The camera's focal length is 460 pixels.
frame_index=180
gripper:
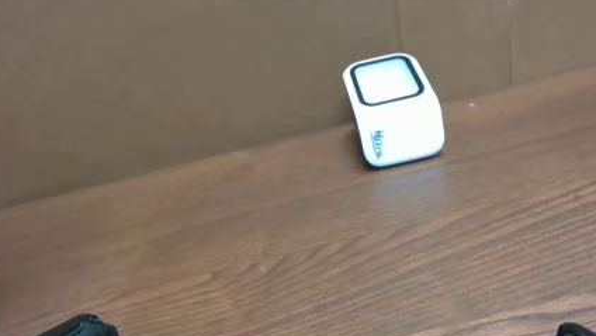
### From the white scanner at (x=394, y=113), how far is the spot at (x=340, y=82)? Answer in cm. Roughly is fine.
16 centimetres

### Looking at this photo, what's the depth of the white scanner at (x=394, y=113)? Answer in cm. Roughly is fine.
48 centimetres

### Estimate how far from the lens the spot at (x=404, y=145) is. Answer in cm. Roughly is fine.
48 centimetres

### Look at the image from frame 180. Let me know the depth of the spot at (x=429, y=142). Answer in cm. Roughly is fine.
48 centimetres

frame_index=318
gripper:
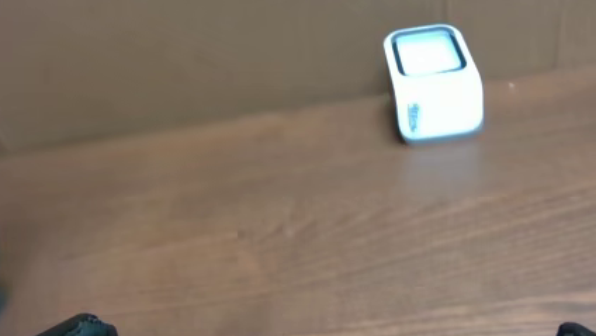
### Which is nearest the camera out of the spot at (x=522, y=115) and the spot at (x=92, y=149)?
the spot at (x=522, y=115)

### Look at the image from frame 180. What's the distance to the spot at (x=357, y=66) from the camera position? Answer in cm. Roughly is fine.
54 centimetres

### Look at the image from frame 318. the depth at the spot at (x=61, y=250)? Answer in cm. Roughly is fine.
44 centimetres

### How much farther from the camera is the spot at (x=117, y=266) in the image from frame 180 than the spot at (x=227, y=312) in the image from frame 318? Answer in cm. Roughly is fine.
12 centimetres

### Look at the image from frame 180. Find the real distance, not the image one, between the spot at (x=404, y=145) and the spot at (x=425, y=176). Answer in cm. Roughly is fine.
4 centimetres

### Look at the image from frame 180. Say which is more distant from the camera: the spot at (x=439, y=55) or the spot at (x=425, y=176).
the spot at (x=439, y=55)

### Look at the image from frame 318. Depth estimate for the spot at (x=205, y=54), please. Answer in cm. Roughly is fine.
62 centimetres

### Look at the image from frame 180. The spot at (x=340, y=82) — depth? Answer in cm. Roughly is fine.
62 centimetres

